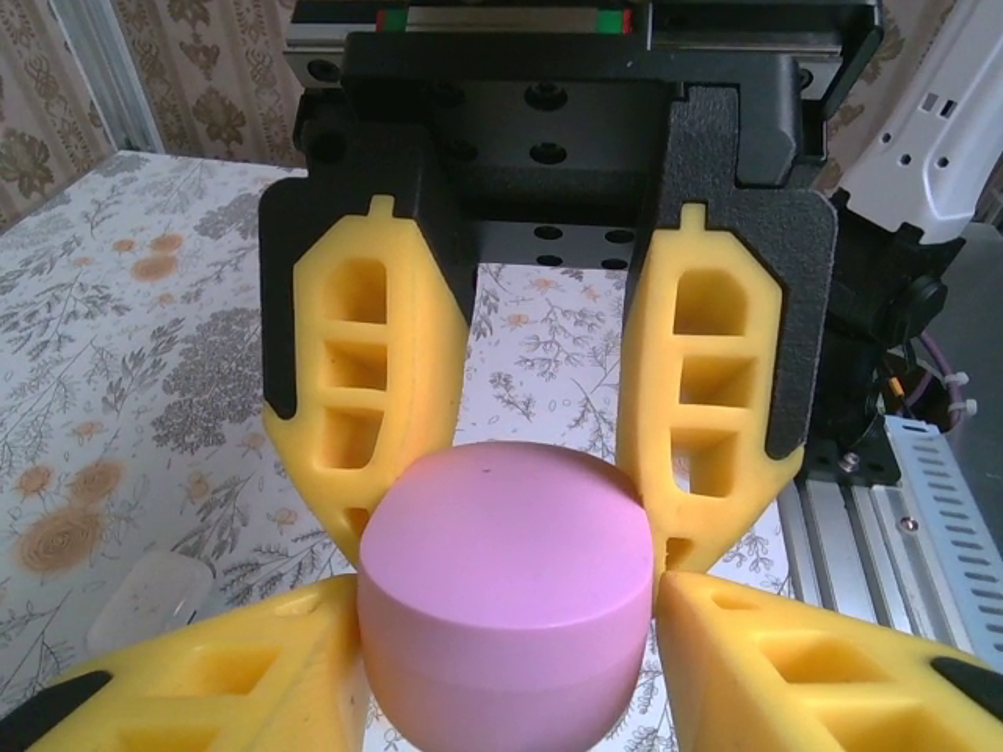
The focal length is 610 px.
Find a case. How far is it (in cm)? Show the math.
Location: (506, 578)
Endpoints: (358, 596), (651, 596)
Size in pixels = 651 - 358 = 293 px
Physical size ≈ 3.6 cm
Distance from the camera = focal length · physical size / size in pixels = 610 · 3.6 / 293 = 7.5 cm
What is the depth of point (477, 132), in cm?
10.5
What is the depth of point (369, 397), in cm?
9.7
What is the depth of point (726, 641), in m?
0.068
